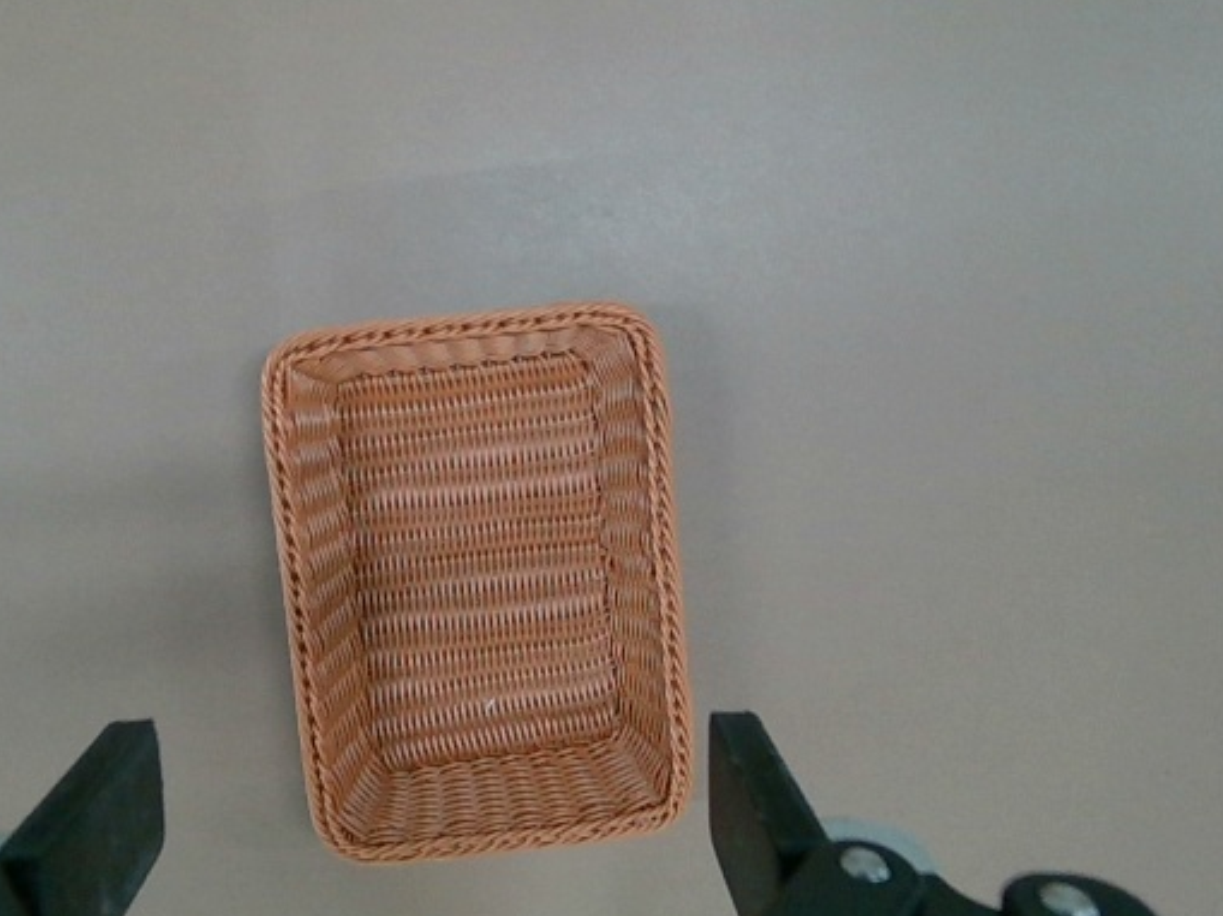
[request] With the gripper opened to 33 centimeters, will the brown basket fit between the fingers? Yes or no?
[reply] Yes
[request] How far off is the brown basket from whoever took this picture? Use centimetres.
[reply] 61.7
